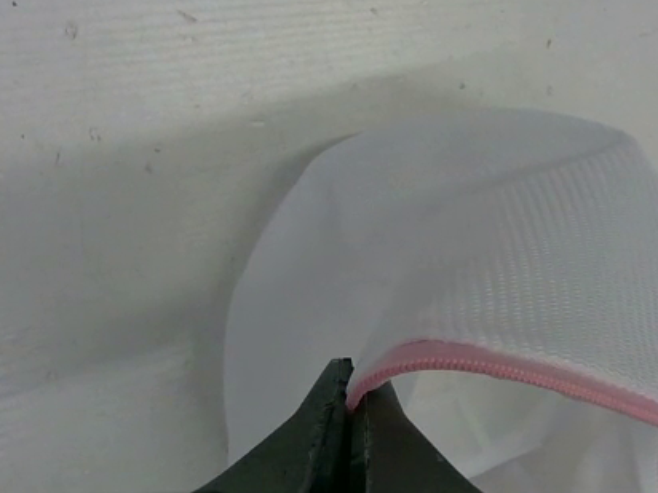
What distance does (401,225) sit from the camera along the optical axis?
0.213m

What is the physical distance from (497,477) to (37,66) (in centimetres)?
22.3

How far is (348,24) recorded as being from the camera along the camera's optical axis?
0.218 meters

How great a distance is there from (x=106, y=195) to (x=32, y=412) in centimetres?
7.3

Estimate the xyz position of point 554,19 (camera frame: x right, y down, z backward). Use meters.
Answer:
(0.091, -0.092, -0.244)

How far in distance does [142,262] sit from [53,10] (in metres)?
0.079

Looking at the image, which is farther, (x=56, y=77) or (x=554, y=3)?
(x=554, y=3)

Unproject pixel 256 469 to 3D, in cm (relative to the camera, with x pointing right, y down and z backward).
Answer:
(-0.9, 3.0, -8.3)

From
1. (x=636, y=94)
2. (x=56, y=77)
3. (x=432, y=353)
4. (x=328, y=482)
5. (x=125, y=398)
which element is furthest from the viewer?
(x=636, y=94)

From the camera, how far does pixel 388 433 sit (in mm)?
95

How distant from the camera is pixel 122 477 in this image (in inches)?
8.65

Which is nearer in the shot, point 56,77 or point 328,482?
point 328,482

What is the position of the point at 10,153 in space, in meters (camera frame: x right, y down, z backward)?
(-0.093, -0.027, -0.193)

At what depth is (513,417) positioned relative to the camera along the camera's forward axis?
0.247 m

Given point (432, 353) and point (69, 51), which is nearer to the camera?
point (432, 353)

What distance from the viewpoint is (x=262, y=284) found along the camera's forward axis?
0.723ft

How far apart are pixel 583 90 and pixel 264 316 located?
0.162 meters

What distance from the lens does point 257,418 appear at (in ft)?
0.743

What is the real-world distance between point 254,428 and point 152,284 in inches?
2.50

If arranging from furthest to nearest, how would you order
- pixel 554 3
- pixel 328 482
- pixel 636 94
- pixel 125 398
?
pixel 636 94 > pixel 554 3 > pixel 125 398 > pixel 328 482

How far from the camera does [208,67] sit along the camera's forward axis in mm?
206

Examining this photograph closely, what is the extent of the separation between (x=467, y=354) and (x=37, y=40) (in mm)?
157

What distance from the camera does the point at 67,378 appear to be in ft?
0.685
